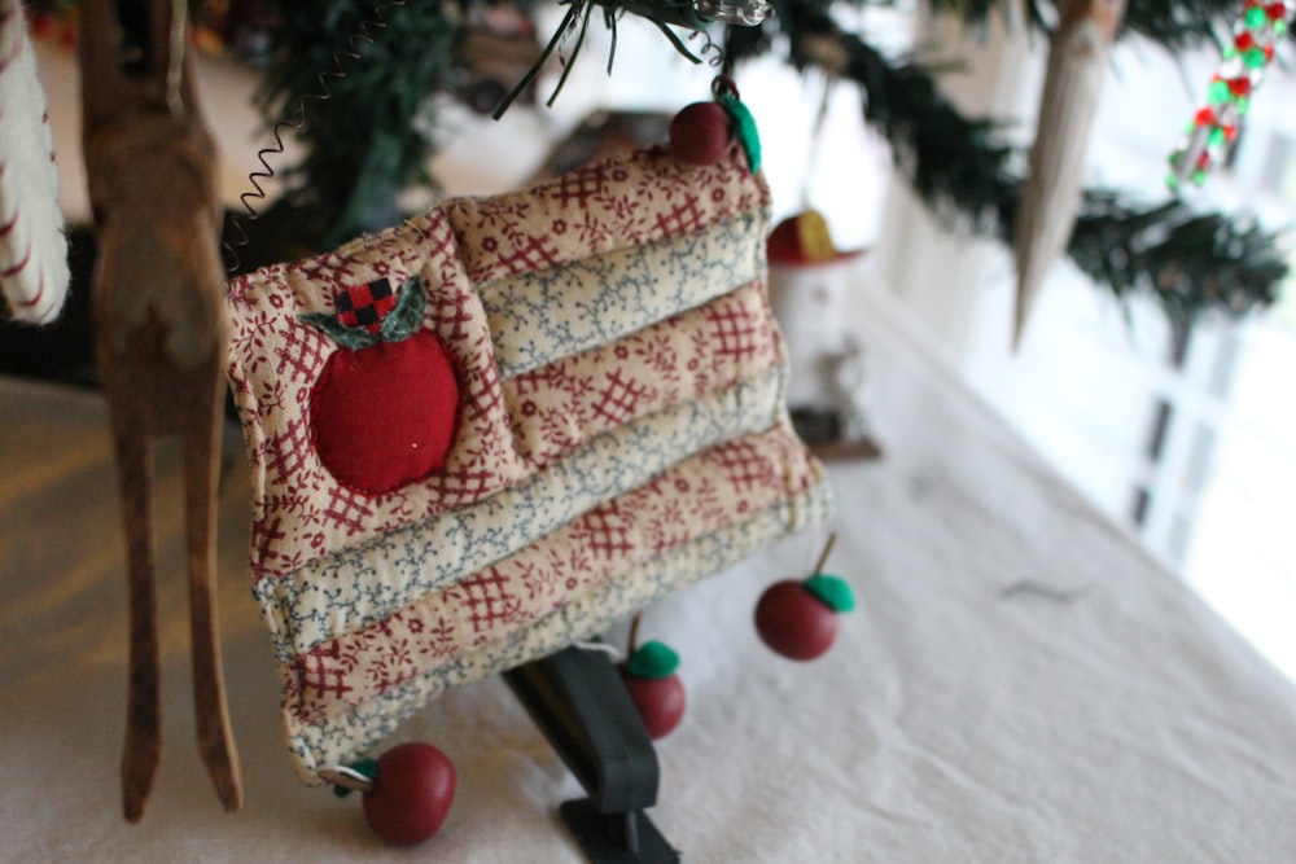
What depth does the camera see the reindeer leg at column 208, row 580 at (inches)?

11.3 inches

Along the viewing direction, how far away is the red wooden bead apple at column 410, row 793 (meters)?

0.341 meters

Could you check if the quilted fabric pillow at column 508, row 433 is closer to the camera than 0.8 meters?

Yes

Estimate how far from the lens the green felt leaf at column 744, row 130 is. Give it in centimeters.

36.5 centimeters

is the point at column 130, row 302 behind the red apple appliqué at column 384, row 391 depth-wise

No

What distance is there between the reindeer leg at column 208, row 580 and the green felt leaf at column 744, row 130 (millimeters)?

150 millimeters

